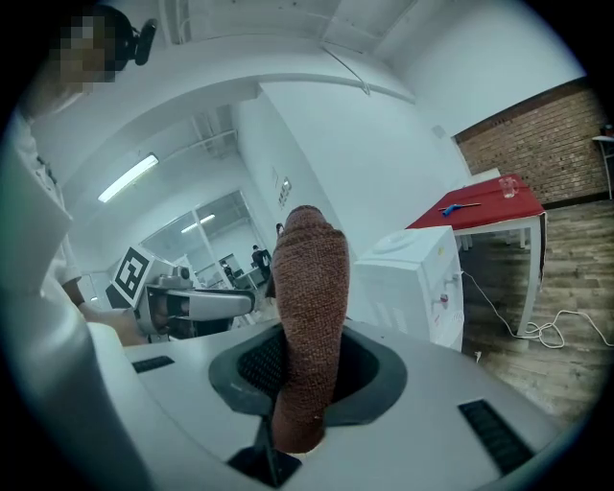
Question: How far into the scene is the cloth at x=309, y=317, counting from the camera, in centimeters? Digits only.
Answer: 6.6

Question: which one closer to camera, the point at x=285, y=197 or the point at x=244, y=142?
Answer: point at x=285, y=197

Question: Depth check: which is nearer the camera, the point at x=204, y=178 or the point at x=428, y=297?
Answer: point at x=428, y=297

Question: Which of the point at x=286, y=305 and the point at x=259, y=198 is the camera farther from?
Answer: point at x=259, y=198

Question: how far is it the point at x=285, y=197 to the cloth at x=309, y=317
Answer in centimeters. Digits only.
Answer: 134.2

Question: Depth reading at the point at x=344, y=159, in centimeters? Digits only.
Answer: 77.5

